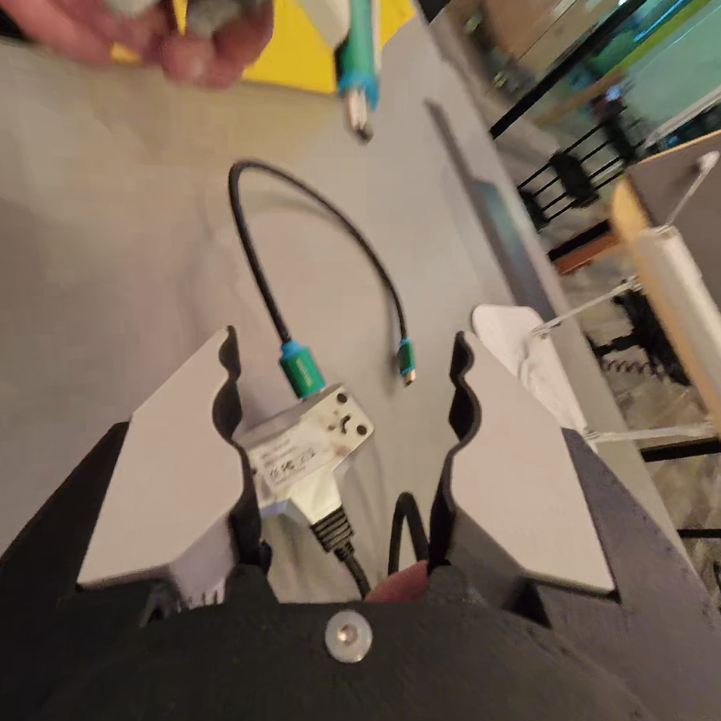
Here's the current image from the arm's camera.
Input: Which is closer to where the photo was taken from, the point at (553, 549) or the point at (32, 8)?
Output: The point at (553, 549)
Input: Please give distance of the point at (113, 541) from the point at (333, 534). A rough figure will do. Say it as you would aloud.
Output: Fourteen centimetres
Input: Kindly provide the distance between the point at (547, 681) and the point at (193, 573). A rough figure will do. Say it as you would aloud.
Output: Five centimetres
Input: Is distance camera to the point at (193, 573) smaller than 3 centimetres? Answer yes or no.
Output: No
